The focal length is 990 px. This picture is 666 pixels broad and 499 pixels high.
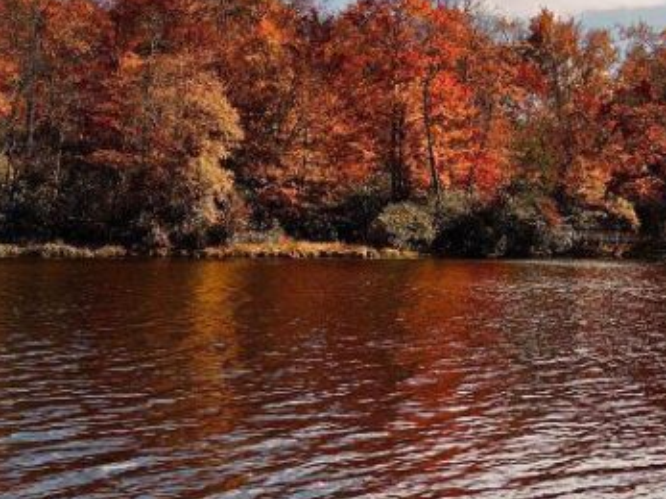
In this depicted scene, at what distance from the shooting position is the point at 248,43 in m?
65.4

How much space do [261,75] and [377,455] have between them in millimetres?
55083

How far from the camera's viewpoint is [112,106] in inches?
2354

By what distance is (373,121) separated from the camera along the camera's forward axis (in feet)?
214

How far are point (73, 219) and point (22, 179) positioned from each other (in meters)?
5.02

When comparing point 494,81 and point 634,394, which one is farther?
point 494,81

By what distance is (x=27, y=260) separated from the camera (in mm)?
49259

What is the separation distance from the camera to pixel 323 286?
3550cm

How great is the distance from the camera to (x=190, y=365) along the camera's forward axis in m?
17.6

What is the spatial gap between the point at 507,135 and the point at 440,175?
5.97 metres

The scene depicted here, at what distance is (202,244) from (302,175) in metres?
8.81

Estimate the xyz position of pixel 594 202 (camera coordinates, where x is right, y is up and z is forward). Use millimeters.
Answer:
(15927, 2882, 61517)

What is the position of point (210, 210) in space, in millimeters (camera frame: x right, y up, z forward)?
(-7098, 2267, 56909)

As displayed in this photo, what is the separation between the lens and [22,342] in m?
19.9

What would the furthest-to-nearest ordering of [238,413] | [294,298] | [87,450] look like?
1. [294,298]
2. [238,413]
3. [87,450]

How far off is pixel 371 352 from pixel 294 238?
1638 inches

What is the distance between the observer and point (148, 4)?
64490 mm

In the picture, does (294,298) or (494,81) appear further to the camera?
(494,81)

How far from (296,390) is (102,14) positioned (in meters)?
59.4

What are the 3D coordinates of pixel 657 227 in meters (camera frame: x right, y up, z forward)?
(19.72, 1.35, 61.40)

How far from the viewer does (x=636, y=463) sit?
11.3 meters

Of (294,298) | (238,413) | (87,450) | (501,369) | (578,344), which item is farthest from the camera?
(294,298)
